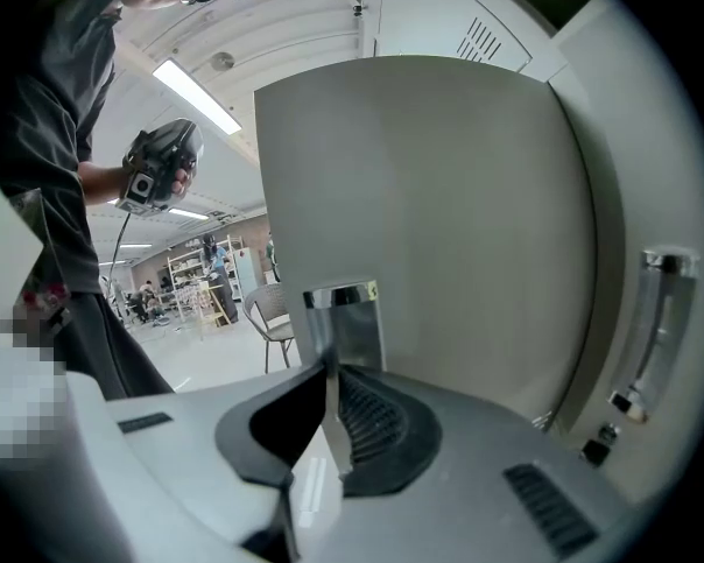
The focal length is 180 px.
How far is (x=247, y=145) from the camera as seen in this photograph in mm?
2141

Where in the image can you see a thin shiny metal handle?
(343, 322)

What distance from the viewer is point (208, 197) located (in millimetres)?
3349

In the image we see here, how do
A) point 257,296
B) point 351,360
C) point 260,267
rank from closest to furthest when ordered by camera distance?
point 351,360, point 257,296, point 260,267

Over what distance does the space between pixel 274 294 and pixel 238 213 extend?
4857mm

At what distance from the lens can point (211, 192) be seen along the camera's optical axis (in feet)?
10.482

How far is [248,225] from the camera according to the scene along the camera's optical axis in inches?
187.44

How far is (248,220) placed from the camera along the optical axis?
4.737m

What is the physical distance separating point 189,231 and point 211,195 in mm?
1808

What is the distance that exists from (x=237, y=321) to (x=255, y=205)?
3651 mm

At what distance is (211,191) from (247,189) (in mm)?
886

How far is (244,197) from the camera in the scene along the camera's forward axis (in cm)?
401.4

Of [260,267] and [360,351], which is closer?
[360,351]

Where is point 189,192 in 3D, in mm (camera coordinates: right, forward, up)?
(-3634, 2785, 2036)

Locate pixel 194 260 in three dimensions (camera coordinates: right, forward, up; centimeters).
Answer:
(-455.9, 397.0, 61.9)

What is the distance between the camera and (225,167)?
251.4 centimetres

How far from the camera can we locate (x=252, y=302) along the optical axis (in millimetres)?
1155
